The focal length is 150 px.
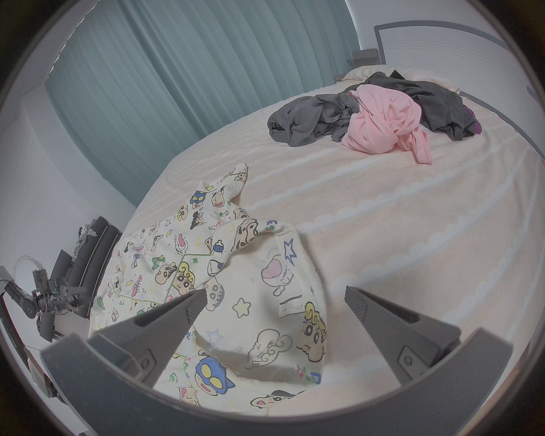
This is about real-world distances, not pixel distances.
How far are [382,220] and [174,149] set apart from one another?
183.5 cm

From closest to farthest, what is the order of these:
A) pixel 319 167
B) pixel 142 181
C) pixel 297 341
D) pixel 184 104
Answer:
1. pixel 297 341
2. pixel 319 167
3. pixel 184 104
4. pixel 142 181

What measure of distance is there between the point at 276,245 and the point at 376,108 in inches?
10.64

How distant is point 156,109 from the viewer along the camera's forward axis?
0.978m

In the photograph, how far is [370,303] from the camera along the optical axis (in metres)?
0.064

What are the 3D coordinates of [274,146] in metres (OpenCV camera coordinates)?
(0.007, -0.192, 0.368)

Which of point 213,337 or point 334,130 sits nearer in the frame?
point 213,337

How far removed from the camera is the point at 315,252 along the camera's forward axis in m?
0.158

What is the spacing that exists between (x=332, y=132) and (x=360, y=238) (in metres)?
0.274

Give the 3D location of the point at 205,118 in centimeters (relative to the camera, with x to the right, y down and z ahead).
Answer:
(-63.2, -94.3, 115.6)

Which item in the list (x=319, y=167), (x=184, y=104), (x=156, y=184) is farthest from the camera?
(x=184, y=104)

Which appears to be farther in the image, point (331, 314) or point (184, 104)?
point (184, 104)

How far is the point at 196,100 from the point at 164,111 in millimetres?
354

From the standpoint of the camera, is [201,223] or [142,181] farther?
[142,181]

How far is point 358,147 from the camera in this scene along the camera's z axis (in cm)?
22.2

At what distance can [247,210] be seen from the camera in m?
0.251

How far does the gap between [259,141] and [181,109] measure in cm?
127.1

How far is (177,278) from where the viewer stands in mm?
185

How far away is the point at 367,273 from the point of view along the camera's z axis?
0.123 metres

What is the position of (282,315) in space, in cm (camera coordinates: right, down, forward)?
(1.0, 9.6, 12.9)

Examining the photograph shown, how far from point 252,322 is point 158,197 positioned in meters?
0.651

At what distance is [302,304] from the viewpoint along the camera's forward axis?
0.426ft

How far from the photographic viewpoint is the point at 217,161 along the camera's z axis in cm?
46.7
